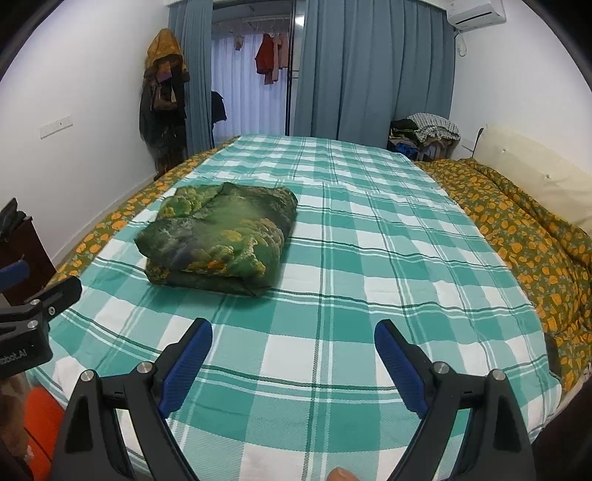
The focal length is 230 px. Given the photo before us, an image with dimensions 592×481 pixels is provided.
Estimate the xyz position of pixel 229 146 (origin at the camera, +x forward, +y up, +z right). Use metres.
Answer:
(1.295, 0.681, -0.407)

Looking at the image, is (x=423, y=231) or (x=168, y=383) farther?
(x=423, y=231)

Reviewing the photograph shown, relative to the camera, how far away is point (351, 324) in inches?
14.47

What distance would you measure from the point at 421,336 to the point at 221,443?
35.6 centimetres

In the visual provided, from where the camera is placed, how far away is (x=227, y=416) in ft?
0.771

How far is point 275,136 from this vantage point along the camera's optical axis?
1.587m

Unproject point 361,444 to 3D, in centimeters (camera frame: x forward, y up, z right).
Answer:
(20.9, -24.0, 8.5)

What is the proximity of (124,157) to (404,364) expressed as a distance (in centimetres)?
280.7

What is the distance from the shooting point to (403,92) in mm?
1825

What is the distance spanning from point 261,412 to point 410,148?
2564 millimetres

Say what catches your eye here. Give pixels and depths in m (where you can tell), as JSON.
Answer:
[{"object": "cream headboard", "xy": [536, 173]}, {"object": "coat rack", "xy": [162, 99], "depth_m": 1.662}, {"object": "orange-flowered quilt", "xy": [525, 236]}]

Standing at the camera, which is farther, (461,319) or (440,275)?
(440,275)

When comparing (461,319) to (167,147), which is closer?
(461,319)

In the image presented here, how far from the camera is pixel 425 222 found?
682mm

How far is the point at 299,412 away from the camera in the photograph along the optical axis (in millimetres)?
249

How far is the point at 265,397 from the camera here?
10.38 inches

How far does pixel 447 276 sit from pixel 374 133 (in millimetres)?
2086

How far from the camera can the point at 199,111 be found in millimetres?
2185
